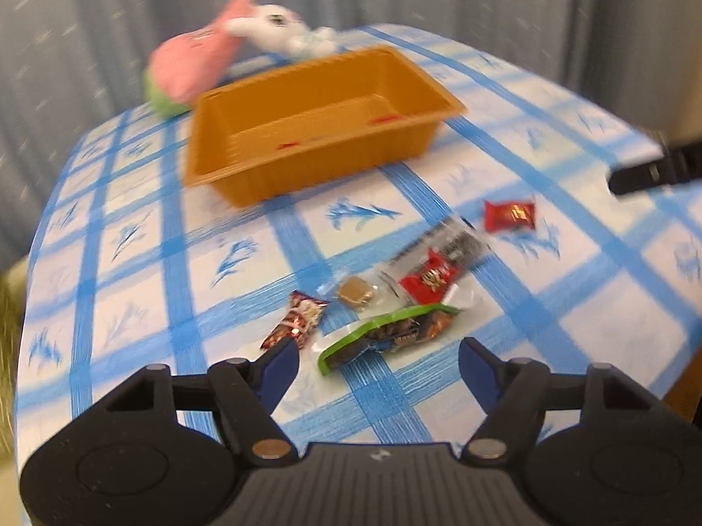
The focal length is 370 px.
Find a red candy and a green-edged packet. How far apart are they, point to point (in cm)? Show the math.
Red candy: pixel (508, 216), depth ≈ 29.7 cm
Green-edged packet: pixel (384, 336), depth ≈ 22.3 cm
Difference in the image plane ≈ 13.4 cm
Depth difference = 29.7 − 22.3 = 7.4 cm
Total distance = √(difference in the image plane² + depth difference²) = √(13.4² + 7.4²) = 15.3 cm
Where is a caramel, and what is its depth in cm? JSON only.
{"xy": [354, 289], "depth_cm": 26.4}
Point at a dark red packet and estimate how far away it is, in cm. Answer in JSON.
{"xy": [296, 324], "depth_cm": 24.3}
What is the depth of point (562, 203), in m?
0.323
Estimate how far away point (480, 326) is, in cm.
24.7
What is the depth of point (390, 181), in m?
0.362
